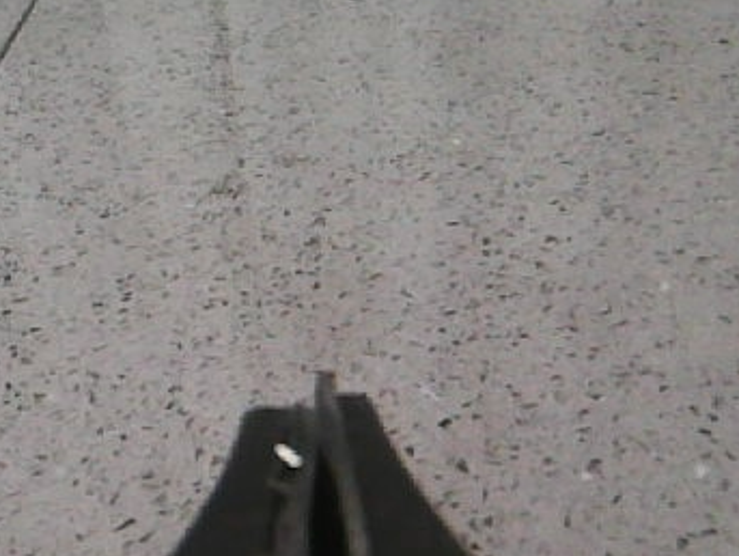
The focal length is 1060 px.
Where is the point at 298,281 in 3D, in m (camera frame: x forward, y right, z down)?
(0.245, -0.016, 0.001)

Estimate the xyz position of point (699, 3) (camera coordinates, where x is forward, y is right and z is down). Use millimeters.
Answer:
(362, 111, -93)

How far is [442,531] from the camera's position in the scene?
0.088 m

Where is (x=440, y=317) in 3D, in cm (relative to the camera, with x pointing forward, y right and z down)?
(23.3, 1.5, 0.9)

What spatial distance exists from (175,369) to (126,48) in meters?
0.168

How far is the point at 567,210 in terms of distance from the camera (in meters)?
0.264

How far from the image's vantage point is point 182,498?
19.4 cm

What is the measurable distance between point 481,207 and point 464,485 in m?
0.091

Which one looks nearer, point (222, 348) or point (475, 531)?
point (475, 531)

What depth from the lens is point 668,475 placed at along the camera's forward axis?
0.196 m

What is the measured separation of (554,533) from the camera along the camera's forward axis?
18.7 centimetres

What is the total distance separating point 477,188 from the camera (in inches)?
10.80

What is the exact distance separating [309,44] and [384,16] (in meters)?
0.033

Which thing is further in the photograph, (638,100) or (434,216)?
(638,100)

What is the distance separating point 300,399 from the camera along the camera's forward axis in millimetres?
214

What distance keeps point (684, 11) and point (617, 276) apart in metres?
0.154

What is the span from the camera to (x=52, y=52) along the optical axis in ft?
1.156

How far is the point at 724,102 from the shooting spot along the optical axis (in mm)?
306

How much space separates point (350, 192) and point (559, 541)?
0.384 feet

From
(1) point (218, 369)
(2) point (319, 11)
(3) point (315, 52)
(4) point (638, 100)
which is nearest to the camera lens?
(1) point (218, 369)

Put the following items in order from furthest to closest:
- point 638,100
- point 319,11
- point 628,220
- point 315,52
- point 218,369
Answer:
point 319,11
point 315,52
point 638,100
point 628,220
point 218,369

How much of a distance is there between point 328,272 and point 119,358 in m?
0.052

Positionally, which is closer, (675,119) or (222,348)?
(222,348)
